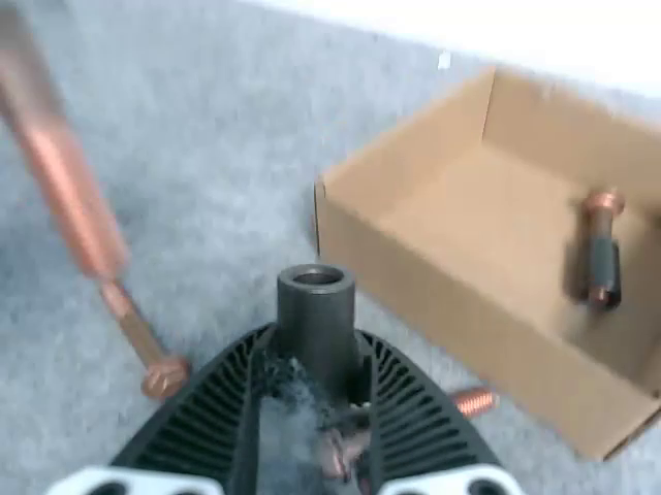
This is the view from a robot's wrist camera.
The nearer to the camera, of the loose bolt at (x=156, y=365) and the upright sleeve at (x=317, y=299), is the upright sleeve.
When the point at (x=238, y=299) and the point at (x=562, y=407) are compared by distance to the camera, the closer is the point at (x=562, y=407).
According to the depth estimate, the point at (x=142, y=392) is 0.190 meters from the camera.
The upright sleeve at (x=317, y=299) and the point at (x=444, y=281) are 0.081 meters apart.
